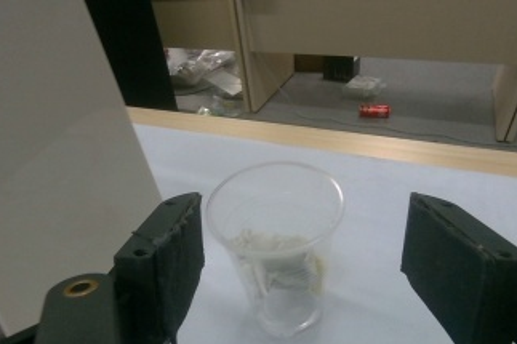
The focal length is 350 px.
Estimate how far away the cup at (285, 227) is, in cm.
20.9
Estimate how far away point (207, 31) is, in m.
1.618
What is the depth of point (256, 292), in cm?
19.3
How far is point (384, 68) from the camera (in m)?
2.063
